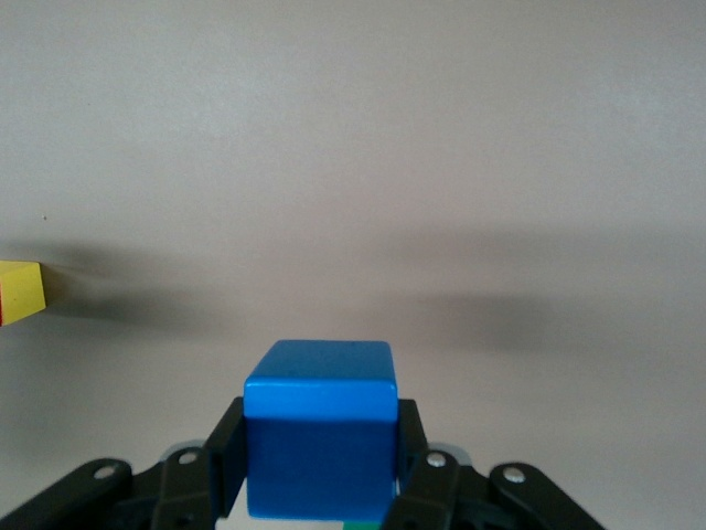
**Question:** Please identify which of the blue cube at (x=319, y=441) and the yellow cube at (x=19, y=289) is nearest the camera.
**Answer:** blue cube

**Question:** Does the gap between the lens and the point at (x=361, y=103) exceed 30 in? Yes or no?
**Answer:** No

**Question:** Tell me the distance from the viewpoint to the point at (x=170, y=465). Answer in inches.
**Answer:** 4.3

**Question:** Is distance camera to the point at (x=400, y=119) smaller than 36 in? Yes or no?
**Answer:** Yes

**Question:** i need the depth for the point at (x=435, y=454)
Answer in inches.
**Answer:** 4.5

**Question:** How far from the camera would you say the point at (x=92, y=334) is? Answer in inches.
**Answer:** 17.6

